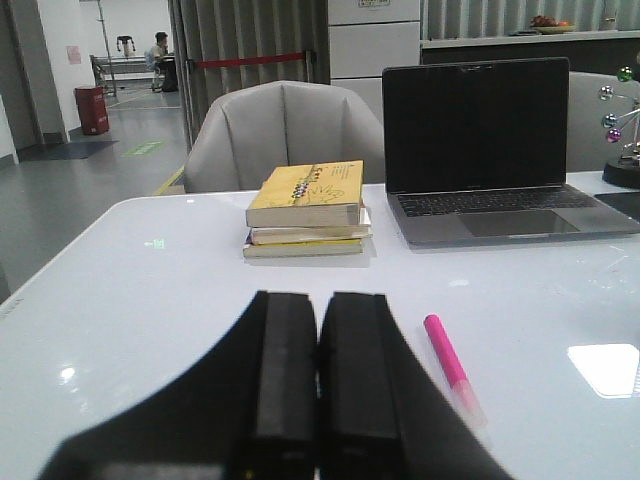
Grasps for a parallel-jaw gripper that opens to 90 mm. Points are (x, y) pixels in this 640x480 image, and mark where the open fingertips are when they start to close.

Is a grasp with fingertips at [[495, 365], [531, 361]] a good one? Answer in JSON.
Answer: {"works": false, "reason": "misses"}

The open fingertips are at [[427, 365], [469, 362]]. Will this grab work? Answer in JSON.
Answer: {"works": true}

